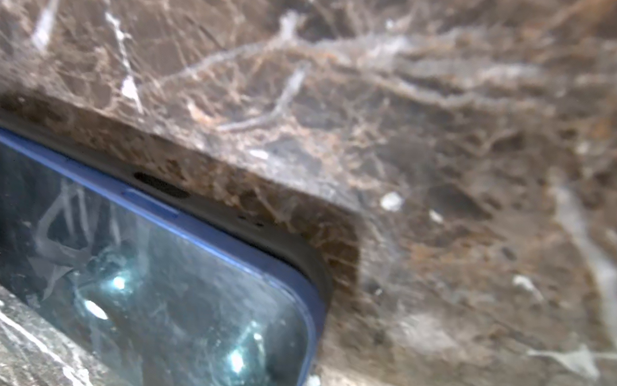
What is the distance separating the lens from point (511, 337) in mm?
86

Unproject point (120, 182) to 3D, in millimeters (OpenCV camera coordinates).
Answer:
(-51, -3, 99)

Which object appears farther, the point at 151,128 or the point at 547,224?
the point at 151,128

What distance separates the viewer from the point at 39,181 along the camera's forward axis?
105mm

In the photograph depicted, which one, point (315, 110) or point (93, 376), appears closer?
point (315, 110)

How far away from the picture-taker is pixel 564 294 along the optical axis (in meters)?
0.080

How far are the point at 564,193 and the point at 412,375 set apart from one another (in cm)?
5.0

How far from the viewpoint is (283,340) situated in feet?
0.278

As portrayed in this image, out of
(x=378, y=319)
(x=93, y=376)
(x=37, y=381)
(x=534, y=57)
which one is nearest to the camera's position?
(x=534, y=57)

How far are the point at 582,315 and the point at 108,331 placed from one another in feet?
0.403

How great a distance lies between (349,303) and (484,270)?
3.0cm

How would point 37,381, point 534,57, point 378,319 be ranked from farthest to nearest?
1. point 37,381
2. point 378,319
3. point 534,57

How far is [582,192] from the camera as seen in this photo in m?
0.075

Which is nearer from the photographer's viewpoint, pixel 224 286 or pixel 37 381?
pixel 224 286

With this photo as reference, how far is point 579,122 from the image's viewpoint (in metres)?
0.072

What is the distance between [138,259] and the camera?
9.6cm

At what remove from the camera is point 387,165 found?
0.085m

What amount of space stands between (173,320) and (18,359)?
176mm

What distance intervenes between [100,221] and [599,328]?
11.3 centimetres

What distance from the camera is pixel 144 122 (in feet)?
0.341

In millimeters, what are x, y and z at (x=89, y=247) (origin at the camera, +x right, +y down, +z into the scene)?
(-65, 15, 104)

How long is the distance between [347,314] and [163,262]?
0.049 m

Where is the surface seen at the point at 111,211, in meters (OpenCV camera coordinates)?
(-0.052, 0.004, 0.095)
